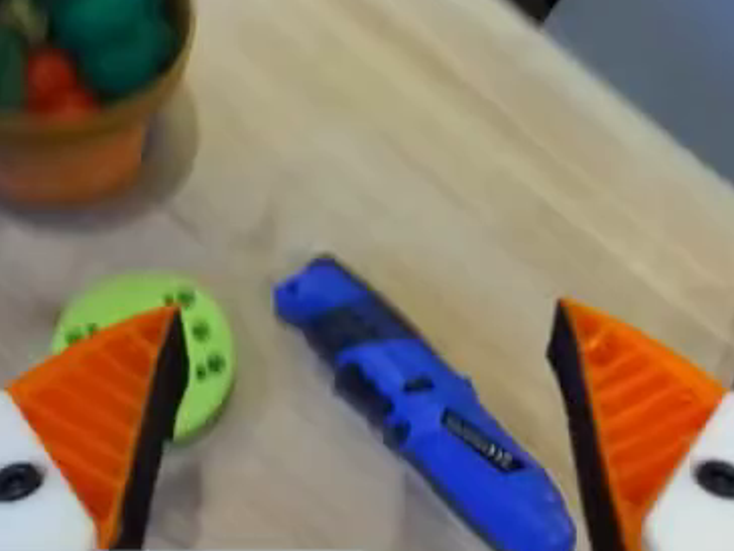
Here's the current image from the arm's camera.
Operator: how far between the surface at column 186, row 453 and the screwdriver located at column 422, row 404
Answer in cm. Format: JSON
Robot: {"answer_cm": 12.3}
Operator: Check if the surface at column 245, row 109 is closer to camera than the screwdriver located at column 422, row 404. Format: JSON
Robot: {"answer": false}
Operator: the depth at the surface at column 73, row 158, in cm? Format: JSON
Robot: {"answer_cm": 34.1}
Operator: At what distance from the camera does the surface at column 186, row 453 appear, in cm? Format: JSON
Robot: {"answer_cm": 37.5}
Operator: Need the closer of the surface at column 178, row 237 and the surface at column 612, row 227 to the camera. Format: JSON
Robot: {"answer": "surface at column 178, row 237"}
